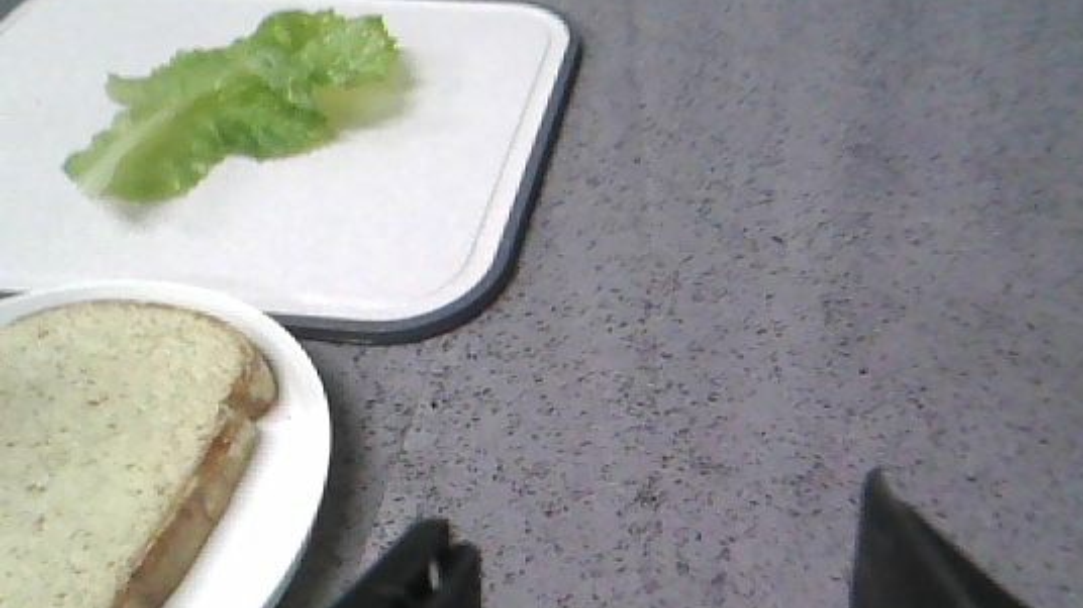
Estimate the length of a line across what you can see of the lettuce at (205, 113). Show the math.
Physical size ≈ 14.6 cm
Edges: (64, 168), (393, 42)
Size in the image = √((393 - 64)² + (168 - 42)²) = 352 px
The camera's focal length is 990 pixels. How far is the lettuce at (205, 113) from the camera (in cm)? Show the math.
Distance = focal length · physical size / size in the image = 990 · 14.6 / 352 = 41.1 cm
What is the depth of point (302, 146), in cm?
44.4
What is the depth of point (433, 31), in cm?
51.1
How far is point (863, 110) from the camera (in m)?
0.467
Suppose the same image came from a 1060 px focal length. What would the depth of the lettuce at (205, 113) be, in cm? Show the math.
Distance = focal length · physical size / size in the image = 1060 · 14.6 / 352 = 44.0 cm
